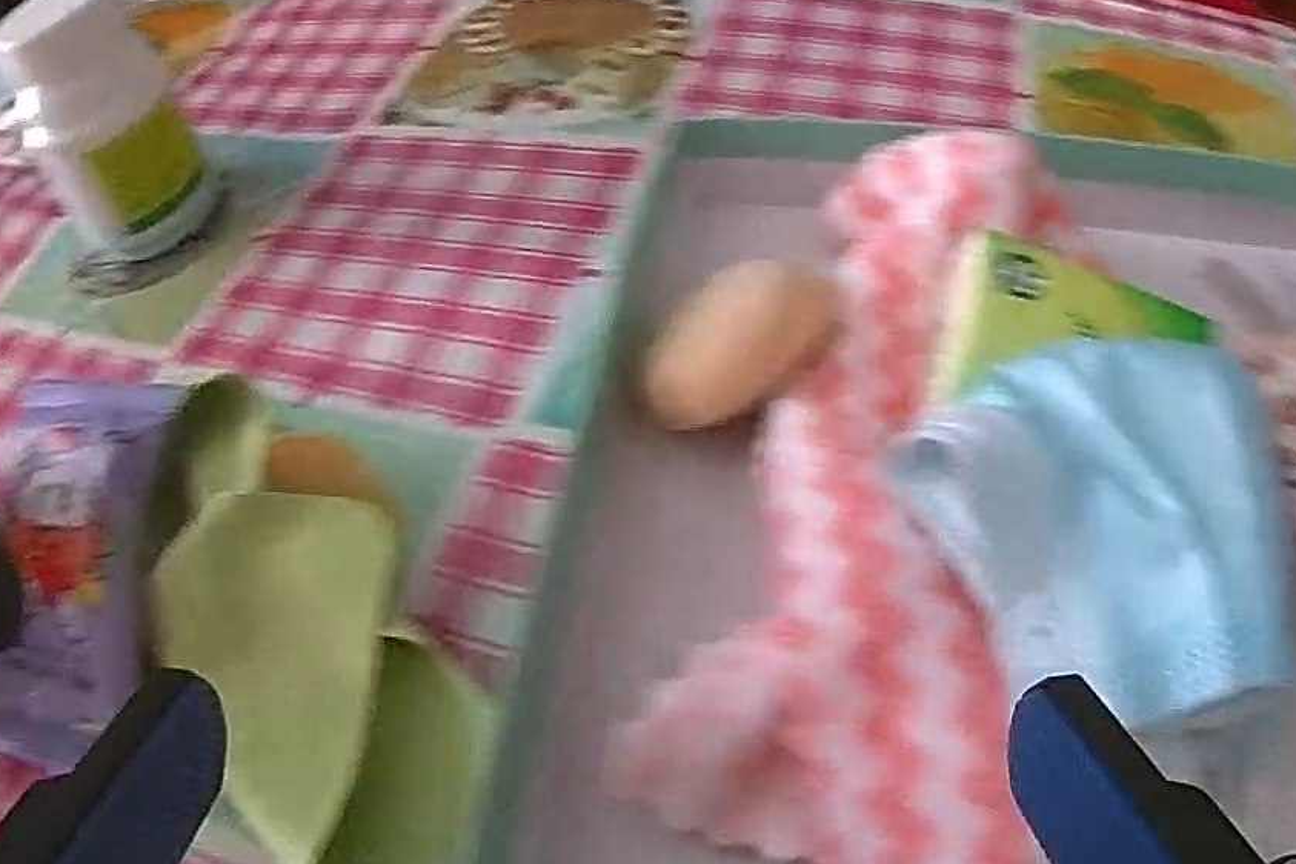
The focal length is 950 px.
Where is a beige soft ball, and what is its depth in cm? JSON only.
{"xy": [732, 346], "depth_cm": 20.5}
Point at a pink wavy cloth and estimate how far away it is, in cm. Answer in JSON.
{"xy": [835, 735], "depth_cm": 15.6}
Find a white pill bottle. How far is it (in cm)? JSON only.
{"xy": [109, 137], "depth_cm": 28.5}
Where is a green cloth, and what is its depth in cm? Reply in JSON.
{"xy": [357, 735], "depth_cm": 18.0}
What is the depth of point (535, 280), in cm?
28.1
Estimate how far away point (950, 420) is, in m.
0.163
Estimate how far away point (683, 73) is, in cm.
34.4
